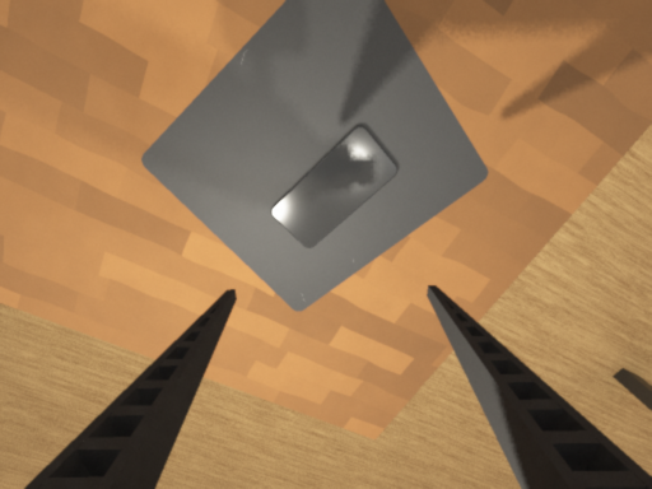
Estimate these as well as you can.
Q: Camera distance of the phone at pixel (335, 187)? In mm, please. Just the number.
A: 331
Q: what depth is point (241, 49) at
In mm, please. Just the number.
A: 288
Q: Camera-to-point (64, 445) range? In mm, please. Just the number.
A: 1770
Q: Give me the direct distance from point (587, 260) to point (241, 49). In mm, please. Just the number.
A: 1619
